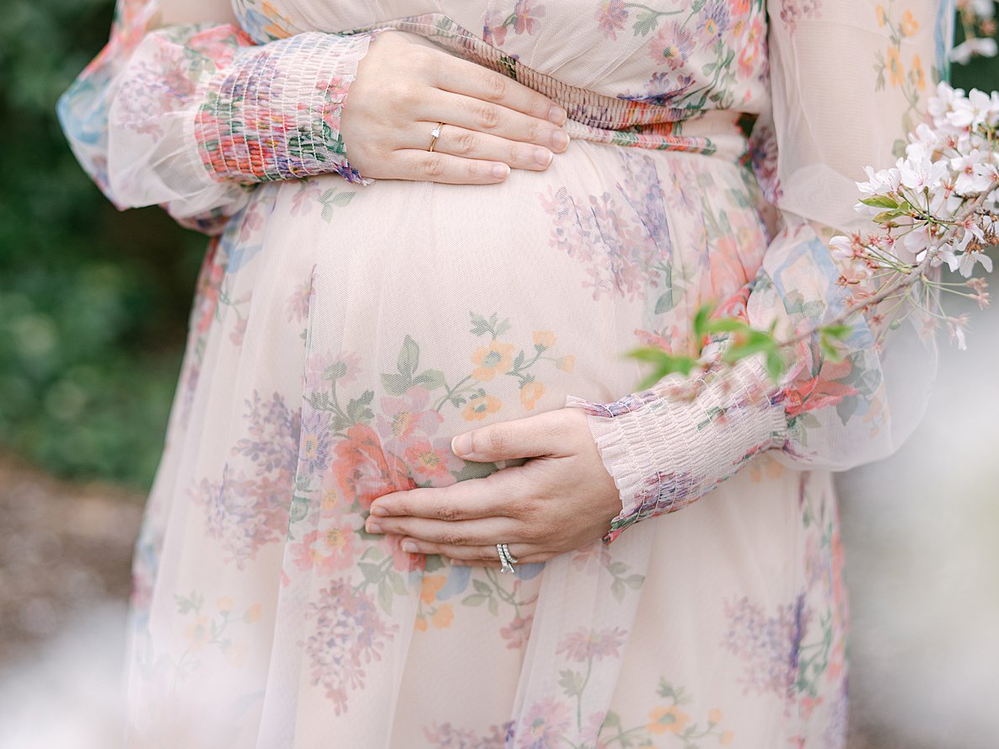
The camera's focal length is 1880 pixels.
Judging by eye, the smocked cuff @ (684, 439) is 1.030 m from the camera.
From the lens, the spot at pixel (660, 192) is about 1.088 m away.
The 3D distance between the smocked cuff @ (684, 439) and the spot at pixel (547, 136) comes to 0.187 m.
The spot at pixel (292, 321) has a depth from the camera of 1.082 m.
From the viewpoint of this photo, the spot at pixel (594, 682) is 1.061 m away.
distance from the spot at pixel (292, 321) to the spot at pixel (660, 192) is roughly 0.225 m
From the viewpoint of this photo, the spot at pixel (547, 136) is 1.065 m away.
